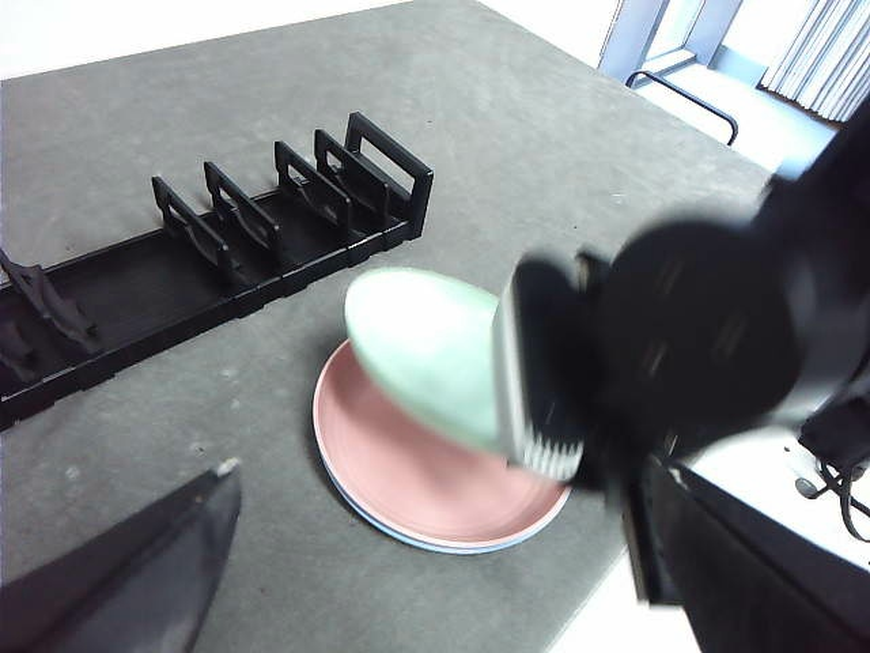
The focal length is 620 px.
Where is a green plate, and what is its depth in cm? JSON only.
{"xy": [418, 323], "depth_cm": 41.9}
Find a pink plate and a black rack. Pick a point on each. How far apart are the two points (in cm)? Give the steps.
Pink plate: pixel (445, 495), depth ≈ 44.6 cm
Black rack: pixel (150, 291), depth ≈ 51.9 cm
Offset across the image ≈ 29.0 cm
Depth offset = 51.9 - 44.6 = 7.3 cm
Distance = √(offset across the image² + depth offset²) = √(29.0² + 7.3²) = 29.9 cm
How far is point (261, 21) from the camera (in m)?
0.880
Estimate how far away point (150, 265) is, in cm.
53.7
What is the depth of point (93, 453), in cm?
42.1
